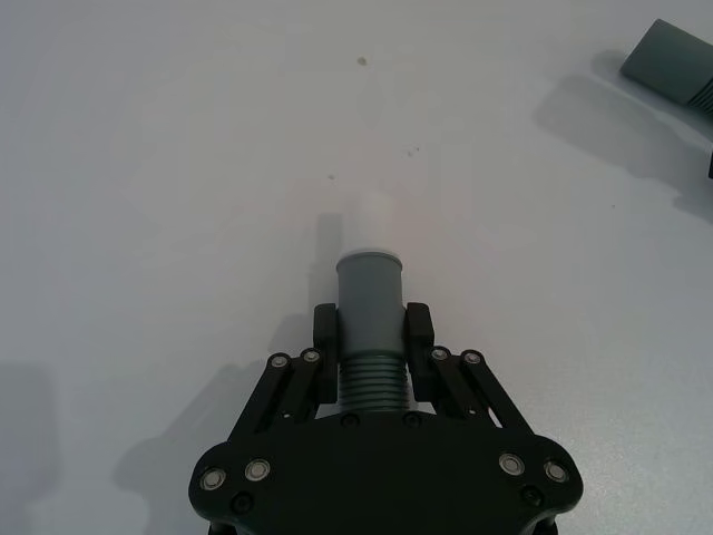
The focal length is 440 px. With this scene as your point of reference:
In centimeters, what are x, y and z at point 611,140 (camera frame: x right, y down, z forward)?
(14.0, -7.0, 23.8)

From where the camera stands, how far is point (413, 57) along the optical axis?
252 mm

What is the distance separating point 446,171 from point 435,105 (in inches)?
1.74

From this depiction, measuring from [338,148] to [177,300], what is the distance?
10.5 centimetres

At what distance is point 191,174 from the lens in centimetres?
20.4

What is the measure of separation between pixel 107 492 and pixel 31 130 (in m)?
0.166

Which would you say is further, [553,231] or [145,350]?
[553,231]

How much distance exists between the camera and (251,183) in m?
0.206

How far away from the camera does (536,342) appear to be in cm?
18.6

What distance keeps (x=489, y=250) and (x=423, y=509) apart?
0.132m

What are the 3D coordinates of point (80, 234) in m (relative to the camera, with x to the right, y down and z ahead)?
(-0.116, -0.015, 0.184)

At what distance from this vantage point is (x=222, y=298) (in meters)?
0.181

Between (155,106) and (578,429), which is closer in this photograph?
(578,429)

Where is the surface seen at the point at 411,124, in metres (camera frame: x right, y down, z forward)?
(0.030, -0.076, 0.231)

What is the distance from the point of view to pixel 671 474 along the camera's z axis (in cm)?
16.9

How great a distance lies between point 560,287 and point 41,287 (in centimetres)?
21.9

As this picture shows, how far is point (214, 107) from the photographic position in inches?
8.77

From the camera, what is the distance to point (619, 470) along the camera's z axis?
168 mm

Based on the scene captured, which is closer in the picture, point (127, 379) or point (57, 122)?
point (127, 379)

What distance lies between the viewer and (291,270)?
189 millimetres

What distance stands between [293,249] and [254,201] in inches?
1.20
